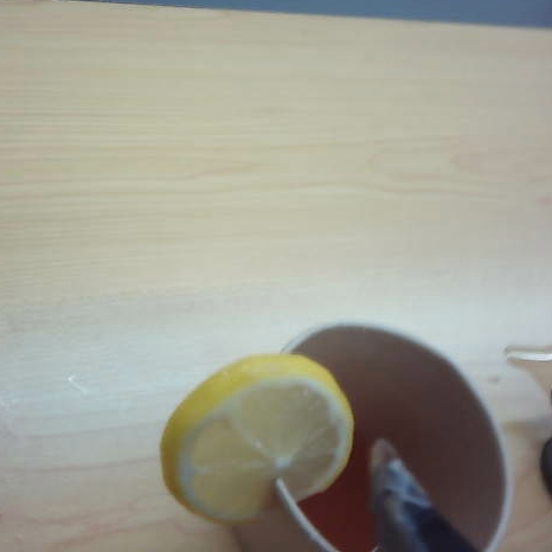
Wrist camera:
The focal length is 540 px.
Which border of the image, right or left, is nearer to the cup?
Right
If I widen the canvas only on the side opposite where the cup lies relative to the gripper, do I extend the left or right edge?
Left
